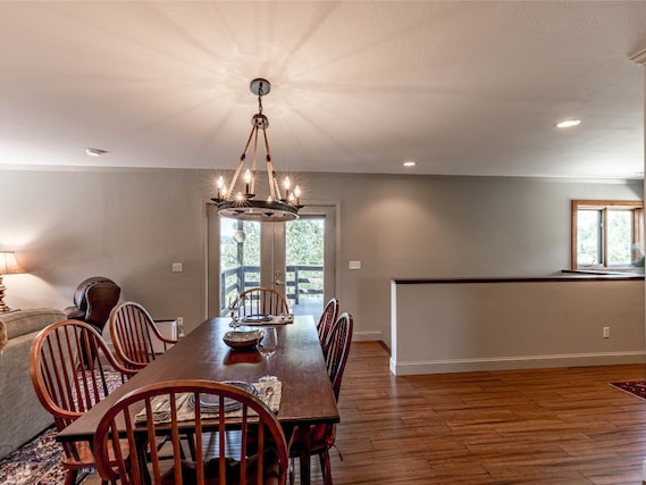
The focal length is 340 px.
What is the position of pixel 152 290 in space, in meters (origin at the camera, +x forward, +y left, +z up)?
(4.53, 2.26, -0.63)

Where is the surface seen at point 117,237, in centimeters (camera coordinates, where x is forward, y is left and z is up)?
(448, 269, 6)

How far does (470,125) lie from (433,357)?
232cm

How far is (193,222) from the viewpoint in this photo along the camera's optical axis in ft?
15.1

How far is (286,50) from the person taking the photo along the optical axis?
1.79 meters

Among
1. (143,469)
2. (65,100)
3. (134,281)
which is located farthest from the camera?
(134,281)

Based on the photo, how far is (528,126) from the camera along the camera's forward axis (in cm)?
296

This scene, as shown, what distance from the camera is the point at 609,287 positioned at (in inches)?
145

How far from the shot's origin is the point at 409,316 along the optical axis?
3534 millimetres

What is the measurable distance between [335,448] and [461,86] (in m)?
2.52

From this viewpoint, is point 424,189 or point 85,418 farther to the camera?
point 424,189

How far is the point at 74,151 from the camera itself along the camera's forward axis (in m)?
3.69

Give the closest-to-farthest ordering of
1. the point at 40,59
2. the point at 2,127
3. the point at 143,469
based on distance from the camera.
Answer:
the point at 143,469
the point at 40,59
the point at 2,127

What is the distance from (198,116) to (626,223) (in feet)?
21.6

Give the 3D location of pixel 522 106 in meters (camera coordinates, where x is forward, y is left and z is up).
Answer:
(2.52, -1.50, 1.02)

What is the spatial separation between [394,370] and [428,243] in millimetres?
2121

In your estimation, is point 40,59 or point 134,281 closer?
point 40,59

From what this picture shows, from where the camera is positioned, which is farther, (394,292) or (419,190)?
(419,190)

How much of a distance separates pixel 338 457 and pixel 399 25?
247 centimetres

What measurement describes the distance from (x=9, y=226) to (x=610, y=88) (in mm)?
6248

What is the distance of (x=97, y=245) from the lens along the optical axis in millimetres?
4447

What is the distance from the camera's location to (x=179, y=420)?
3.88ft

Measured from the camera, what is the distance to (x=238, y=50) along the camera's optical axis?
1800mm
